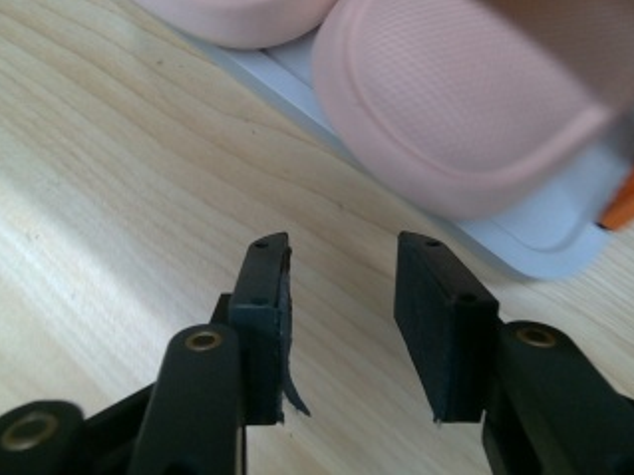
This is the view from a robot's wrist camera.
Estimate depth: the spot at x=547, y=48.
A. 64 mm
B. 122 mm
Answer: B. 122 mm
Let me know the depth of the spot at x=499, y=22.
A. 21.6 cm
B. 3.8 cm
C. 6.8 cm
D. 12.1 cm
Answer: D. 12.1 cm
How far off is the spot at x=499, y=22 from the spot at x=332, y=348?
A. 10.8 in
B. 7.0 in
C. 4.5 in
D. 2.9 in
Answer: C. 4.5 in
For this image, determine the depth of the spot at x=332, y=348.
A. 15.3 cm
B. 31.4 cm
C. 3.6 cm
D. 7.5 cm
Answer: A. 15.3 cm
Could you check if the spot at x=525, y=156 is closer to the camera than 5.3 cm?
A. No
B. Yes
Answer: A. No
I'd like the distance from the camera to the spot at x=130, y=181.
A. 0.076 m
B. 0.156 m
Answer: B. 0.156 m
